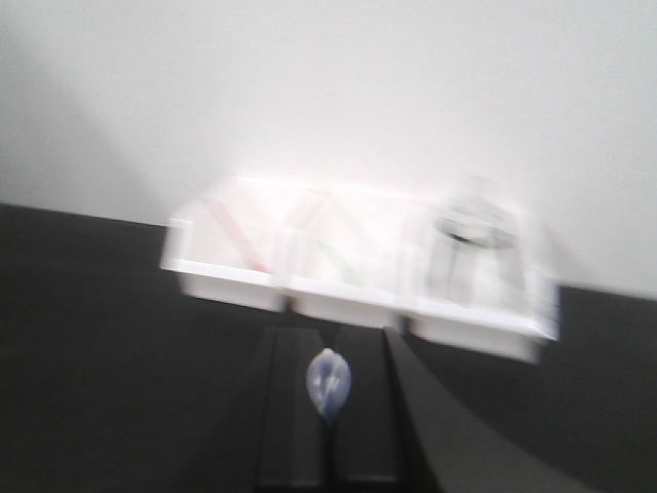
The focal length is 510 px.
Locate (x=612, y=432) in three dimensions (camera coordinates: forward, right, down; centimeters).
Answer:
(51.0, 28.3, 20.2)

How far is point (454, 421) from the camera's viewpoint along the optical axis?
0.08 m

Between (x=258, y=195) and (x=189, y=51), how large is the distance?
0.25 m

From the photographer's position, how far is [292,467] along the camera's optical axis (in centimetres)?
7.4

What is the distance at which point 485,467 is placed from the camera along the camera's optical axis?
68 mm

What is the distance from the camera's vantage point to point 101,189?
3.100 ft

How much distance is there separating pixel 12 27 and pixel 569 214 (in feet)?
3.08

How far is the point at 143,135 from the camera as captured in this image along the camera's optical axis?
0.88 metres

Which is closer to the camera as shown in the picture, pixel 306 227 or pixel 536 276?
pixel 536 276

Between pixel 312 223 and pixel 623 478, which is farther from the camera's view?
pixel 312 223

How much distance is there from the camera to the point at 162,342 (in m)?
0.62

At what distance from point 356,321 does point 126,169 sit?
0.52 m

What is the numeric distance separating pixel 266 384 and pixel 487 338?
0.57m

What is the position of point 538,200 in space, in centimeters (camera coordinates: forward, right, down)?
(75.1, 30.9, -4.4)

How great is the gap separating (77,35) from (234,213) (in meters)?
0.39

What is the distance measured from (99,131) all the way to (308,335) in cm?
89.9

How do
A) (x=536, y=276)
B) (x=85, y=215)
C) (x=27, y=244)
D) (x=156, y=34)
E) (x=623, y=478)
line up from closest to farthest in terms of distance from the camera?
(x=623, y=478) < (x=536, y=276) < (x=156, y=34) < (x=27, y=244) < (x=85, y=215)

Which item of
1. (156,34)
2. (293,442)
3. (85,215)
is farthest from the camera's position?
(85,215)

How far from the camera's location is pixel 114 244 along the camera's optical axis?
86.8 centimetres

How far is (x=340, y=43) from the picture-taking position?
0.73m

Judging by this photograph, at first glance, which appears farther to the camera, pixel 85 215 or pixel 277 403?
pixel 85 215

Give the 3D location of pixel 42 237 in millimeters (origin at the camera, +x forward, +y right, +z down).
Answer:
(891, -498, 13)

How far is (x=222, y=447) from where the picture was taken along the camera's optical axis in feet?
0.25
